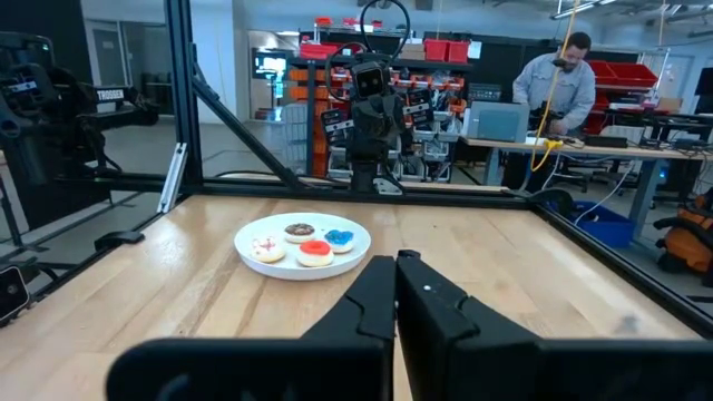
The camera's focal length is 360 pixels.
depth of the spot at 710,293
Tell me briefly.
From the lens, the spot at 710,293 is about 1.993 meters away.
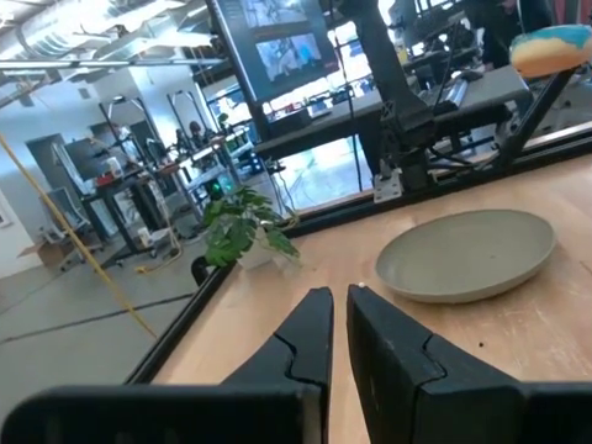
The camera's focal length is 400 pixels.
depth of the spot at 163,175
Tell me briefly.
From the lens, the spot at 163,175 is about 4.126 meters away.
